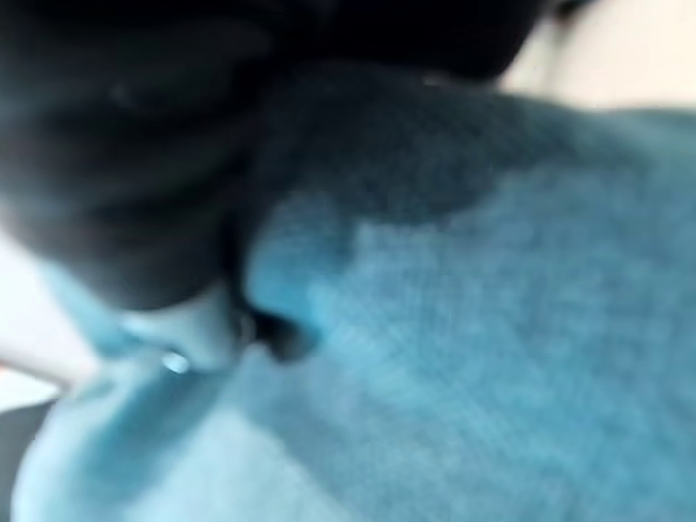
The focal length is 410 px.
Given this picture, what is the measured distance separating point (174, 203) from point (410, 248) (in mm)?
36

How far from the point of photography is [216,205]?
66 mm

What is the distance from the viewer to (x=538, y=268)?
0.06 metres

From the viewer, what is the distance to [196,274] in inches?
2.82

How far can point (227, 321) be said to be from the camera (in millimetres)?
81

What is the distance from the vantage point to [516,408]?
0.06m

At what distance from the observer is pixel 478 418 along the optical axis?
63 millimetres

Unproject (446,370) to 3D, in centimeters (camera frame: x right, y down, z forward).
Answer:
(1.5, 1.7, 6.4)

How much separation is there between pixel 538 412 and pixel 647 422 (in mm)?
13

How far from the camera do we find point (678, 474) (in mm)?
54

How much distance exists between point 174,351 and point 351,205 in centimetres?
5.0

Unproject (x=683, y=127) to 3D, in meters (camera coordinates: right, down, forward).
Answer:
(0.051, -0.020, 0.063)

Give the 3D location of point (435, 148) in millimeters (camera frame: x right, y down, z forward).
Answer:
(14, -18, 65)

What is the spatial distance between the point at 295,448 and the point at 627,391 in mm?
55

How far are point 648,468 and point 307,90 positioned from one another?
7.6 centimetres

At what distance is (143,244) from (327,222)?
0.03m

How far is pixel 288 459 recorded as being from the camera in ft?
0.25

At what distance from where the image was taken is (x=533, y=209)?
0.06 meters
